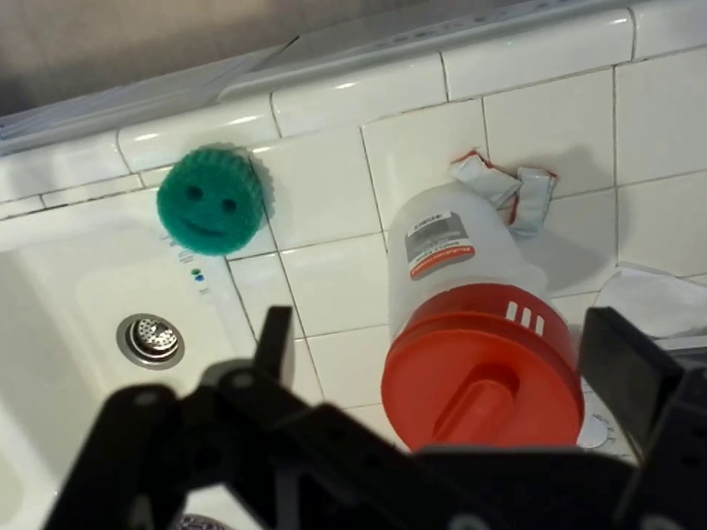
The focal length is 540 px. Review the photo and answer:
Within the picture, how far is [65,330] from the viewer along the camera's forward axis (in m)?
0.849

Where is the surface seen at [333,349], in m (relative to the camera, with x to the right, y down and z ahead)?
(-0.023, 0.096, 0.615)

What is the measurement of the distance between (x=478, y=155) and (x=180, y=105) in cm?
29.5

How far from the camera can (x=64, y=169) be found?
52.6 centimetres

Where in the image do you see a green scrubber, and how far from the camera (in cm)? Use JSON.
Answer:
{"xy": [210, 200], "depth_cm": 49.4}

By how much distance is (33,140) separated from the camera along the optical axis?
1.858ft

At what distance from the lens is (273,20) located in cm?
130.9

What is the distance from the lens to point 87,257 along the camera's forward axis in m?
0.790

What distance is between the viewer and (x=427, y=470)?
8.0 cm

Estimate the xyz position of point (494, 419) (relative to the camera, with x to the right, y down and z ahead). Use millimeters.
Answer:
(79, 87, 306)

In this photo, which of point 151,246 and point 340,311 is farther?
point 151,246

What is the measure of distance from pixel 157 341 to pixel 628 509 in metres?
0.883

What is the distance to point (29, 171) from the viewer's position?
529 mm

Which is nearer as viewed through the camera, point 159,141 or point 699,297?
point 159,141

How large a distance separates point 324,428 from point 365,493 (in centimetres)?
1.7

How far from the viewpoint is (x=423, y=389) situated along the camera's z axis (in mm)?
325

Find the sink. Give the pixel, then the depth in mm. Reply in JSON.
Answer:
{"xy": [15, 332], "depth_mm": 773}

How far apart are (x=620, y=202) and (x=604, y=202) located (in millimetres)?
15

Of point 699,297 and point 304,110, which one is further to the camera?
point 699,297
